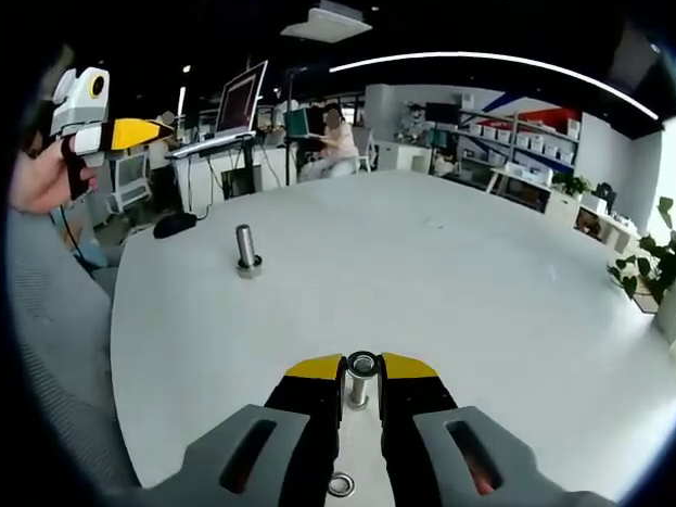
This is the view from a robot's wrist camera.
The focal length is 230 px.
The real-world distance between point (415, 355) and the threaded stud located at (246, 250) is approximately 22.4 centimeters.
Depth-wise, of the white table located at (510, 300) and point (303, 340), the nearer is point (303, 340).
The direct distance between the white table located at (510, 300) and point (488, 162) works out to 558.5 centimeters.
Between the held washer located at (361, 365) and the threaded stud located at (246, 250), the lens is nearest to the held washer.
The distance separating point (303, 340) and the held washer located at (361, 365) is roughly 10.2 centimeters.
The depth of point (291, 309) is 23.4 centimeters.
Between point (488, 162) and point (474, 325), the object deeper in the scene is point (488, 162).
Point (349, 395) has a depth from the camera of 14.8 centimeters.
